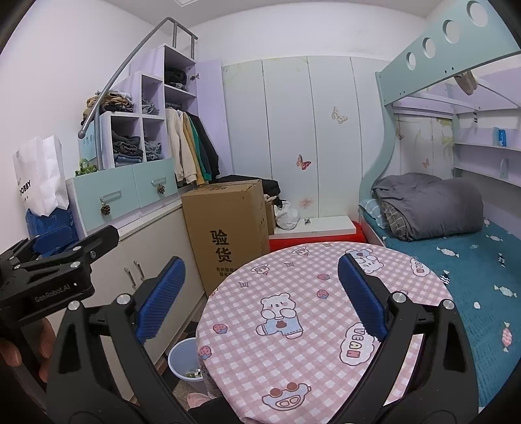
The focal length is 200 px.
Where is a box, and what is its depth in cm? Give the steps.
Position in the image: (270, 212)
Opposite edges: (269, 201), (272, 234)
Size in the image = √((272 - 269)² + (234 - 201)²) = 33 px
True size ≈ 25.1 cm
Distance from the camera = focal length · true size / size in the image = 200 · 25.1 / 33 = 152.1 cm
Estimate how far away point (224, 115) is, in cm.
162.5
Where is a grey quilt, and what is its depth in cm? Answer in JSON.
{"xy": [418, 206], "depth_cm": 96.3}
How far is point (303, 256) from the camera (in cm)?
57.6
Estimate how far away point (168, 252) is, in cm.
102.3
